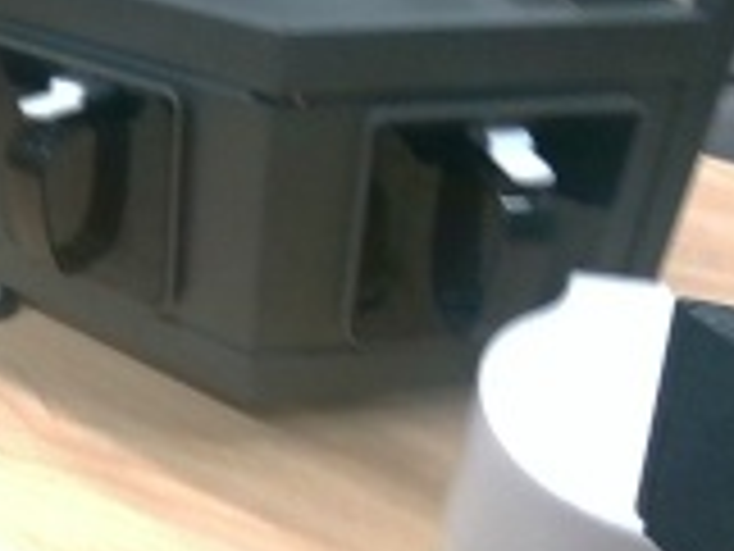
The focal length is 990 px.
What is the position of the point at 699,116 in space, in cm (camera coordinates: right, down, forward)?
(10.0, -5.0, 33.9)

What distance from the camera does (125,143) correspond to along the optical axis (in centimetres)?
32.7

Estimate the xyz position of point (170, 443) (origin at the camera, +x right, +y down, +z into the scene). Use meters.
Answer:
(-0.073, 0.063, 0.366)

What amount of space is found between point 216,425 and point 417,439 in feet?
0.248

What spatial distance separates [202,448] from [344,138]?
0.131 meters

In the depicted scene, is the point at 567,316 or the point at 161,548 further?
the point at 161,548

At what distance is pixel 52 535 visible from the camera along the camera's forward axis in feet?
1.050

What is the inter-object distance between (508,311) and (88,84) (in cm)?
16.2

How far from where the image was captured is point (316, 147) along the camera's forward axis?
311 millimetres

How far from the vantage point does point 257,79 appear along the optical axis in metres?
0.298

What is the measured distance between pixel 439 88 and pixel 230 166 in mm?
68

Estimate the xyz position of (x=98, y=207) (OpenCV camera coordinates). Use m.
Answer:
(-0.094, -0.024, 0.338)

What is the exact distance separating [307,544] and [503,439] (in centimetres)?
16.4

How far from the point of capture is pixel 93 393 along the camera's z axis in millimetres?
381

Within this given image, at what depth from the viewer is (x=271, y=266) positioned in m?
0.329

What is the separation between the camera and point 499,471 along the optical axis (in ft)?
0.631

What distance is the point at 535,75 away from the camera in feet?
1.053

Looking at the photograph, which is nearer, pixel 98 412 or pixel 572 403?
pixel 572 403

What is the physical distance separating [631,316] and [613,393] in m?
0.027

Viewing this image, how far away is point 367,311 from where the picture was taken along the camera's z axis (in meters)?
0.350

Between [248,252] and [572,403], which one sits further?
[248,252]
